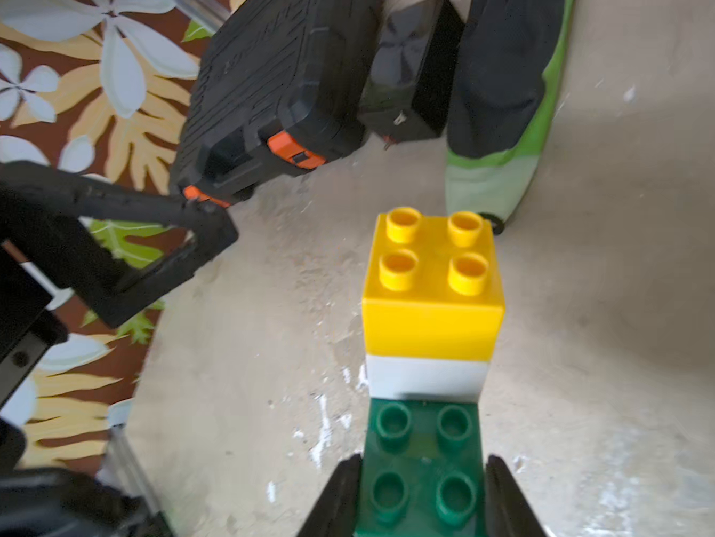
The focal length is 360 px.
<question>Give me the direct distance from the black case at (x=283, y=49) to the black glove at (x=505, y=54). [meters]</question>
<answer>0.252 m</answer>
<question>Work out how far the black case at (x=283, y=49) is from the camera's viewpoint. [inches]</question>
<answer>16.2 in</answer>
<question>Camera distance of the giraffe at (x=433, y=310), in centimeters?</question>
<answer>7.7 cm</answer>
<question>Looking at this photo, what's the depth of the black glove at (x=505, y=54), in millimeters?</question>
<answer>257 mm</answer>
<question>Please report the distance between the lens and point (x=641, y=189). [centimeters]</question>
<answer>18.6 cm</answer>
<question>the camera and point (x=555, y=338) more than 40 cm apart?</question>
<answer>no</answer>
